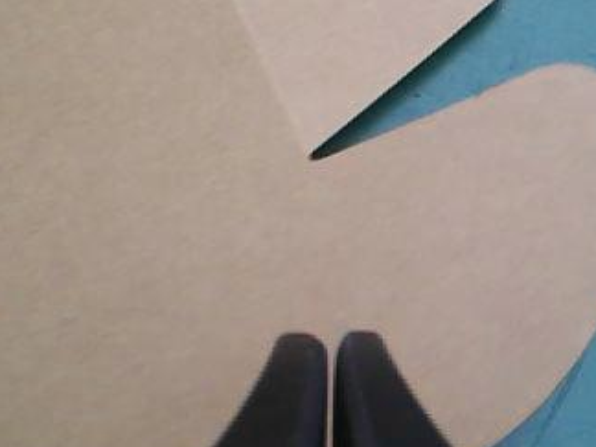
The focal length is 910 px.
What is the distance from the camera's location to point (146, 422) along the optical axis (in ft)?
0.655

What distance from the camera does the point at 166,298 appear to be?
20.9 centimetres

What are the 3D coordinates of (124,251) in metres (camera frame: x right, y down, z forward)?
(-0.040, 0.006, 0.212)

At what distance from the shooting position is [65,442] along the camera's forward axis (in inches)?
7.72

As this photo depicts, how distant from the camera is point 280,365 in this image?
10.9 cm

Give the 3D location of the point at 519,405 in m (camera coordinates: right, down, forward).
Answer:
(0.052, 0.043, 0.218)

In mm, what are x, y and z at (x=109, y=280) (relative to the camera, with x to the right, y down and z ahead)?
(-43, 13, 209)

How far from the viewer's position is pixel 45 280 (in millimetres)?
207

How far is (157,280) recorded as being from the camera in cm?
21.0

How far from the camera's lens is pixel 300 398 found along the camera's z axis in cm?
10.0

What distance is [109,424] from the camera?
19.9 cm

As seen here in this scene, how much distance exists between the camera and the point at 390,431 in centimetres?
9.3
